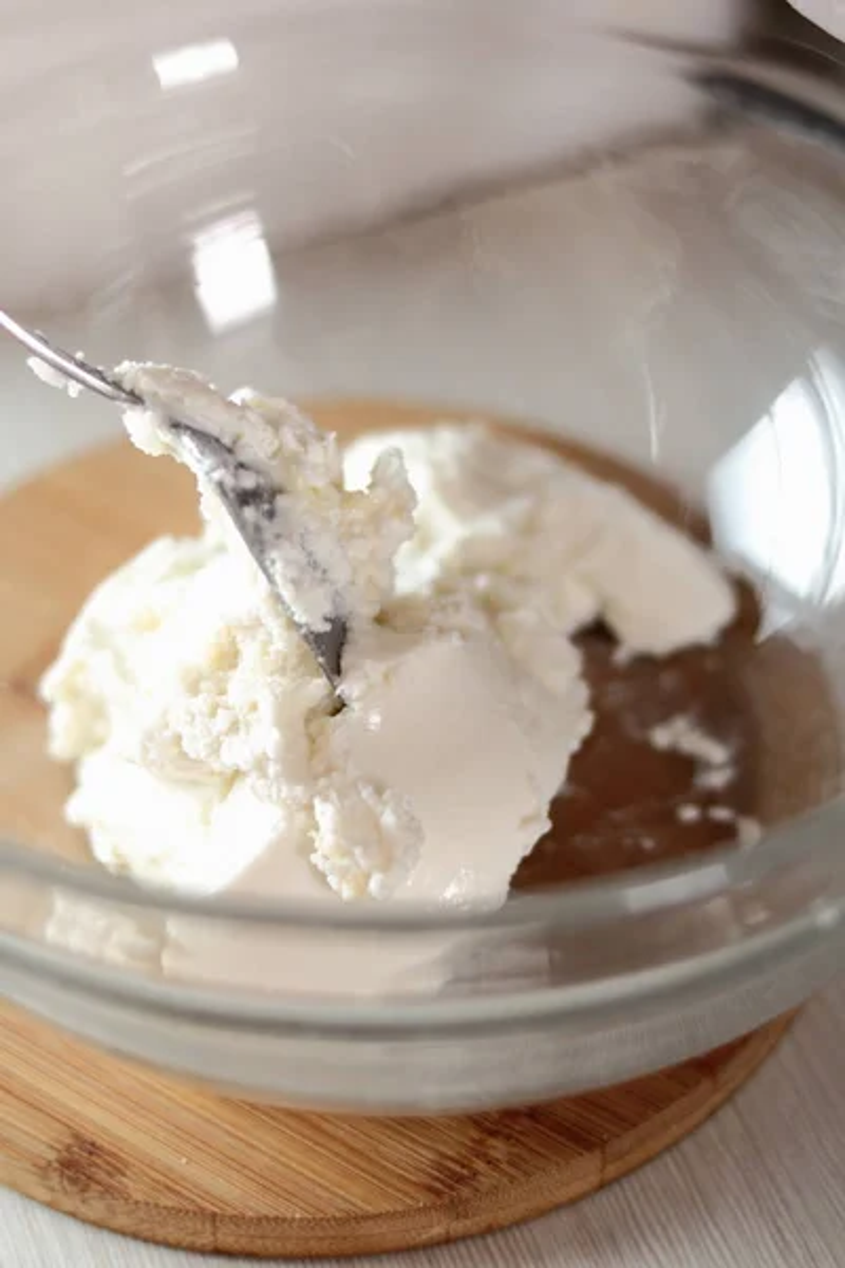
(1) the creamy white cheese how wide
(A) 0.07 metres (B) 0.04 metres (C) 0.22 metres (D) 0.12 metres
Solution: D
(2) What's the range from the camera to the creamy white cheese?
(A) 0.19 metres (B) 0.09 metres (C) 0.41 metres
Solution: C
